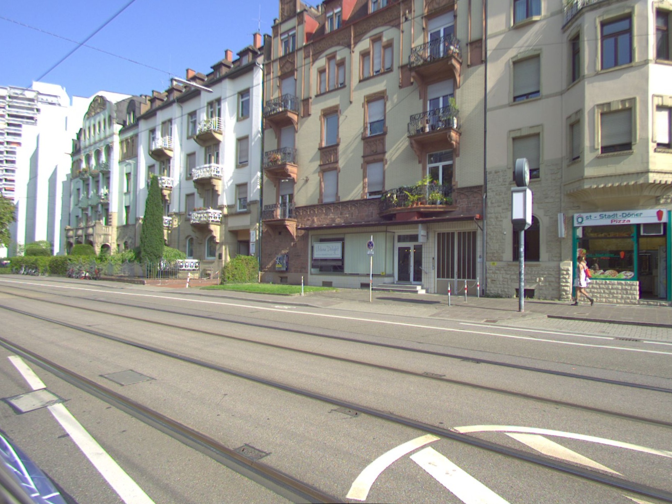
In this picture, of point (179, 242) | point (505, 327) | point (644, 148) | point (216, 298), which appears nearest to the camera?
point (505, 327)

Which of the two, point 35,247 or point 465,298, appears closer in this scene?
point 465,298

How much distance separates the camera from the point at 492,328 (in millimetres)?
11506

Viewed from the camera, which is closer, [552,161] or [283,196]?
[552,161]

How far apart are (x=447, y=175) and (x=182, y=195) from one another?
2379cm

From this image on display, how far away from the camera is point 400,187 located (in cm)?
2238

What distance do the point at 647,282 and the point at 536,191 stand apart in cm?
712

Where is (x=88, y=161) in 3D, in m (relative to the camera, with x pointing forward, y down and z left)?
(52.57, -10.88, 30.37)

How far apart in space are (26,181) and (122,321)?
274 ft

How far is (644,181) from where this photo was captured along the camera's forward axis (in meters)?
14.4

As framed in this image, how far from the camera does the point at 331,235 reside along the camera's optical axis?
2549 cm

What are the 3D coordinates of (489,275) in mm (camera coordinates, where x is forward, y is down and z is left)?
(18905, 1032, -7035)

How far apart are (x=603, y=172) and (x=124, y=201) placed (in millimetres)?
44394

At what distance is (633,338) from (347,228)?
51.6 feet

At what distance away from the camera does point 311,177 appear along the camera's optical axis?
2692 cm

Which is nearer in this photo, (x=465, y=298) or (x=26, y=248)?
(x=465, y=298)

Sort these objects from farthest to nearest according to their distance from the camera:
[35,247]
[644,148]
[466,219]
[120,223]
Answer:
[35,247] → [120,223] → [466,219] → [644,148]

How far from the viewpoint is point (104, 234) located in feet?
150

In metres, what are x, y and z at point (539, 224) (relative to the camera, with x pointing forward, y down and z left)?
(17.65, -1.15, -8.72)

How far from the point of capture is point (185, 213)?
37288 millimetres

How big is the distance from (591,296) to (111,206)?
4620 centimetres

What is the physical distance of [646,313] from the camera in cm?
1310

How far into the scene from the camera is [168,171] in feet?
130
